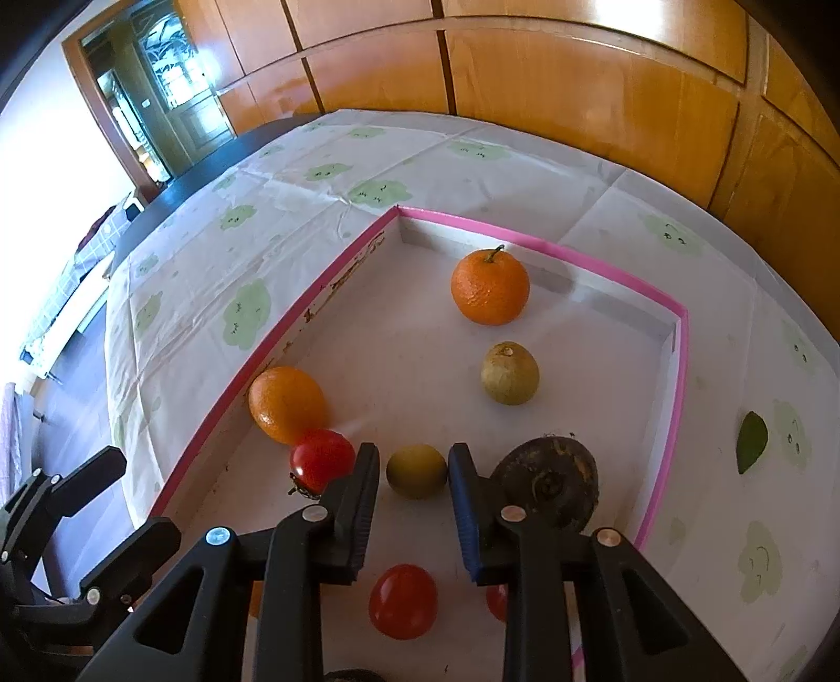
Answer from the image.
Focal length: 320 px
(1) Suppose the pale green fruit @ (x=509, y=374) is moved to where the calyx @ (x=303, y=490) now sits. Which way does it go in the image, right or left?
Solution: Left.
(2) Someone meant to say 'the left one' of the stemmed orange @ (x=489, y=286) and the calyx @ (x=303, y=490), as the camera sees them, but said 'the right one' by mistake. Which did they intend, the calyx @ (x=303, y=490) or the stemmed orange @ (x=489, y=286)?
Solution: The calyx.
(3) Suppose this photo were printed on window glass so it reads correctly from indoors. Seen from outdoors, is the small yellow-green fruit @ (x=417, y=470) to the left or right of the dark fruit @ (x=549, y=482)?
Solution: Right.
